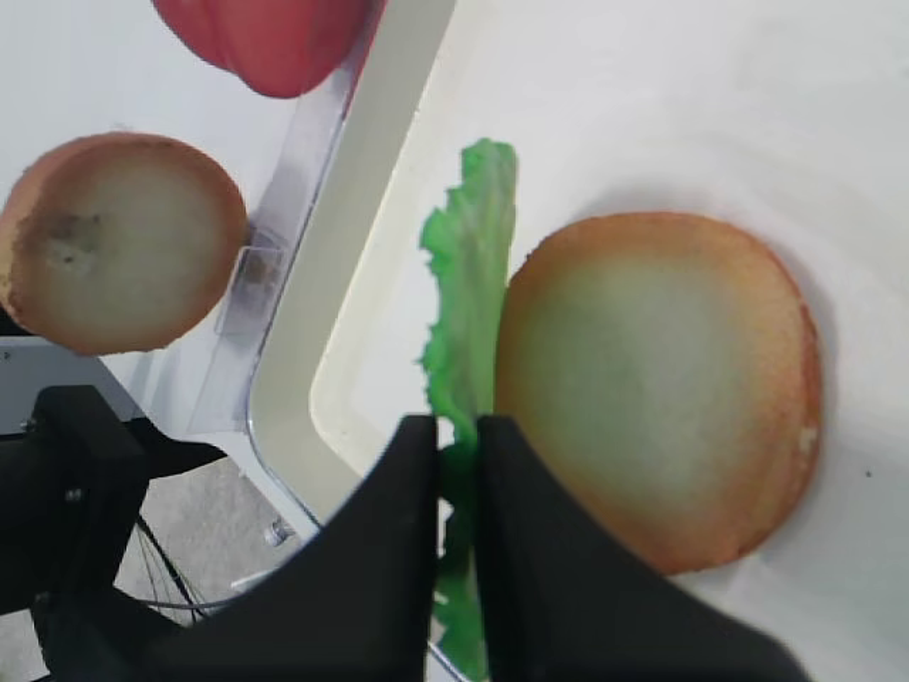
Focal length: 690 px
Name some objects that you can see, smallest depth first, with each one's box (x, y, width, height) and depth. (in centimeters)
1. white tray: [251, 0, 658, 682]; 18.5 cm
2. round bread slice: [496, 213, 325, 361]; 18.9 cm
3. red tomato: [153, 0, 222, 98]; 24.2 cm
4. round bread slice: [0, 132, 247, 223]; 27.1 cm
5. white tray: [0, 0, 349, 438]; 44.2 cm

